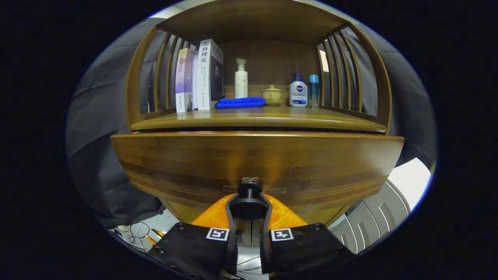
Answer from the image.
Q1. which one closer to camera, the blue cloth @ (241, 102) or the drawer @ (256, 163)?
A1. The drawer.

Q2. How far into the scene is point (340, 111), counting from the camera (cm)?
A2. 31.4 centimeters.

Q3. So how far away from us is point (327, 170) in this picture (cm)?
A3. 14.2 centimeters.

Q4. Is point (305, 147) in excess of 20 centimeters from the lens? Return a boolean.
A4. False

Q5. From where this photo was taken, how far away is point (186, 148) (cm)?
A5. 14.0 centimeters.

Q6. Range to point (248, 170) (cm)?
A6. 14.5 centimeters.

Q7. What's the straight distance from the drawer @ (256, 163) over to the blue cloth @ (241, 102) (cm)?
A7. 25.1 centimeters.

